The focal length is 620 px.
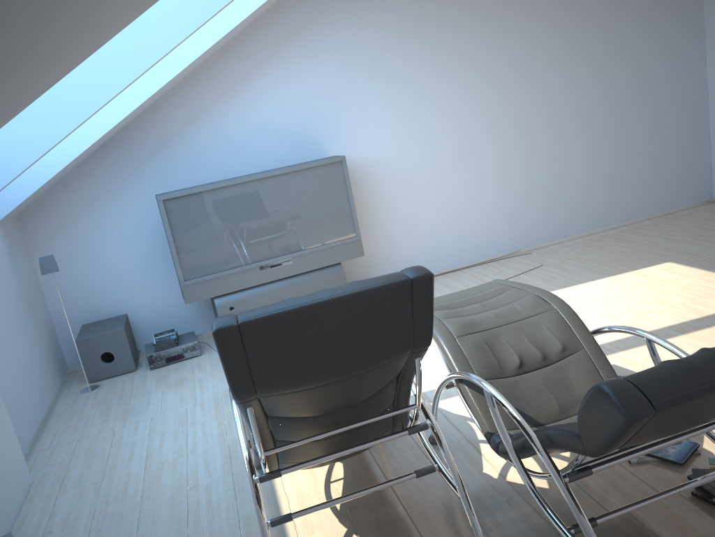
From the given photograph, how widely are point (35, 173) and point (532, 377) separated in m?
3.96

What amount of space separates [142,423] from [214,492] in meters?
1.28

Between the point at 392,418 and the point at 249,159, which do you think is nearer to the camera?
the point at 392,418

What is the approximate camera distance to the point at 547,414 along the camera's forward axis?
2743mm

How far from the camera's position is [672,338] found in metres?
4.04

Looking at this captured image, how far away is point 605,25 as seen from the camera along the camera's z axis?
652cm

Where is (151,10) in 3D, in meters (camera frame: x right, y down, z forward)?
(-1.16, -1.45, 3.49)

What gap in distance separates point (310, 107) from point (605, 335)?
10.9ft

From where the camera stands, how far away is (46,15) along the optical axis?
1.56 metres

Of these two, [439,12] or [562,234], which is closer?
[439,12]

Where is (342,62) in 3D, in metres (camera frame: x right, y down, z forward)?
(-0.14, -1.95, 5.87)

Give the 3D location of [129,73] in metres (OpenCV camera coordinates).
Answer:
(-1.30, -1.11, 3.52)

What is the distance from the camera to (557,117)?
6.57 m

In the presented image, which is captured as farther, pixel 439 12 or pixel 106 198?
pixel 439 12

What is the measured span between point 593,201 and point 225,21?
14.2ft

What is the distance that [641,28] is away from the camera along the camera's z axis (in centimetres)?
663

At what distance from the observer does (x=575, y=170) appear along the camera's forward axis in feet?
22.1

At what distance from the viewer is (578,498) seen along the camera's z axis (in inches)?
107

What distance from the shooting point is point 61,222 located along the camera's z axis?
5477mm

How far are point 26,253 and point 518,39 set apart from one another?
508 cm

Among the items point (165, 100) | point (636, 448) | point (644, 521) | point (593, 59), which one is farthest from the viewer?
point (593, 59)

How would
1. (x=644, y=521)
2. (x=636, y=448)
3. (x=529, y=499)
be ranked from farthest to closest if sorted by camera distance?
(x=529, y=499), (x=644, y=521), (x=636, y=448)

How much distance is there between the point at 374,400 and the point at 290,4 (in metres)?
4.39
